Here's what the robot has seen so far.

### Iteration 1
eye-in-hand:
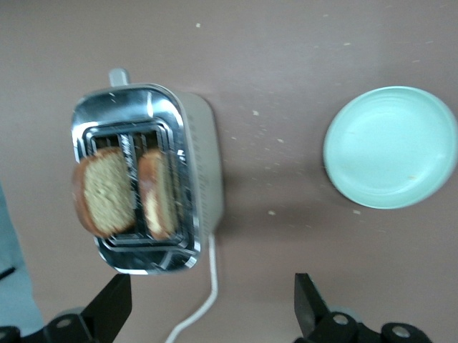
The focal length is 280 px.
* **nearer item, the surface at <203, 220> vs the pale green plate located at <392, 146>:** the surface at <203, 220>
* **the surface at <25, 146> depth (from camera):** 574 millimetres

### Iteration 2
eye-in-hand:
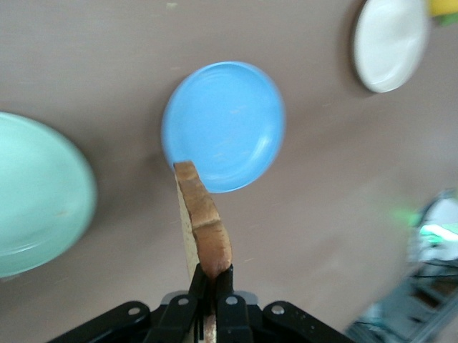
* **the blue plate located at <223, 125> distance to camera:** 437 millimetres
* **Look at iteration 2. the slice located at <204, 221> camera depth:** 154 millimetres

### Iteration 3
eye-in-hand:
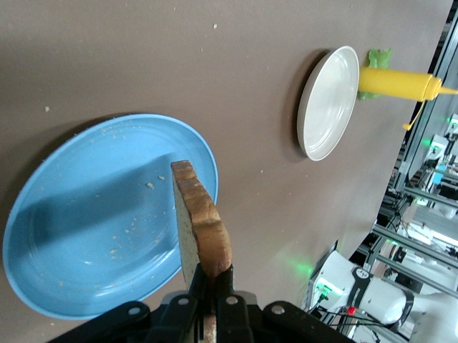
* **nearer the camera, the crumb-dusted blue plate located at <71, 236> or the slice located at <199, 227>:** the slice
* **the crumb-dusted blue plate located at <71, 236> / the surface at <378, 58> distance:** 674 millimetres
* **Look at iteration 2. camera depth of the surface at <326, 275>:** 693 millimetres

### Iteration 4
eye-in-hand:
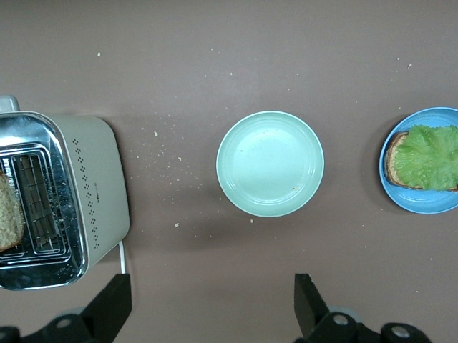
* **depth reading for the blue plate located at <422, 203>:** 533 millimetres
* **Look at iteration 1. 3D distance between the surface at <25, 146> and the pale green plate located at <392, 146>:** 709 millimetres
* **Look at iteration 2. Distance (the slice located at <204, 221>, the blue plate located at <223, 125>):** 301 millimetres
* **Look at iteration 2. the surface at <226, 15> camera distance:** 395 millimetres
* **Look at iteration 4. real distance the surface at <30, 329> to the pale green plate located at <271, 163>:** 642 millimetres
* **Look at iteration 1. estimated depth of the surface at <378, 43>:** 437 millimetres
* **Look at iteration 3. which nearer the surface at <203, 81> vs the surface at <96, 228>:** the surface at <96, 228>
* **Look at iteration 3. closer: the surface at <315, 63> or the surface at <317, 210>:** the surface at <315, 63>
